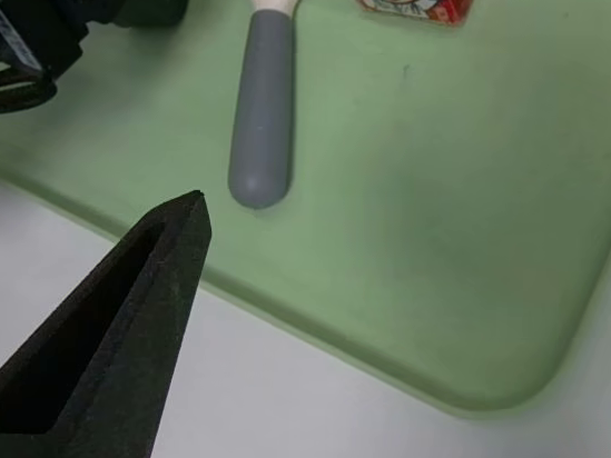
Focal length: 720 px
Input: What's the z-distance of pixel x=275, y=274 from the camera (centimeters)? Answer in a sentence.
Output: The z-distance from the camera to pixel x=275, y=274 is 30.4 cm.
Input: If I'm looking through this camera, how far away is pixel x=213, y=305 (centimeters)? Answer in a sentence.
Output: From where the picture was taken, pixel x=213, y=305 is about 31.6 cm away.
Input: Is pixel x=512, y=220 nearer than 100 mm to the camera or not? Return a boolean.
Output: false
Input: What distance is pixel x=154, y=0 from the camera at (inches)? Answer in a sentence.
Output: Pixel x=154, y=0 is at a depth of 13.3 in.
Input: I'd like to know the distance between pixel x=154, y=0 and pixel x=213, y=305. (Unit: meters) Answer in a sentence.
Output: Between pixel x=154, y=0 and pixel x=213, y=305, the distance is 0.139 m.
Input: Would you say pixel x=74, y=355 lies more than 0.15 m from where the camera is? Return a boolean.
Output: false
